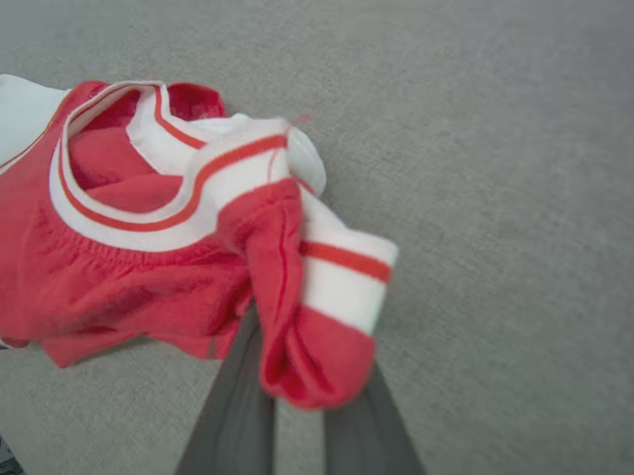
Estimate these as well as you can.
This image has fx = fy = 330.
- Is the surface at <624, 399> farther from the camera than the surface at <615, 33>?
- No
- Please report the distance between the lens and the surface at <32, 453>.
- 154 millimeters
- how far away is the surface at <512, 342> from the camera in this shot
- 139 millimeters
